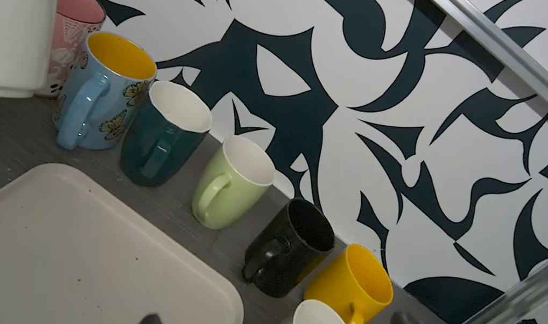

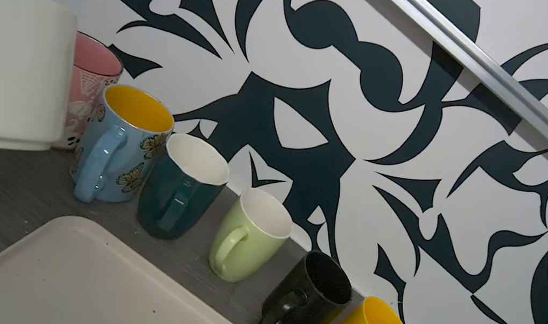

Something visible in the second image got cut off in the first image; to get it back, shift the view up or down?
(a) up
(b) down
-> a
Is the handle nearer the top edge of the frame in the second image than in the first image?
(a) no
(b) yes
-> a
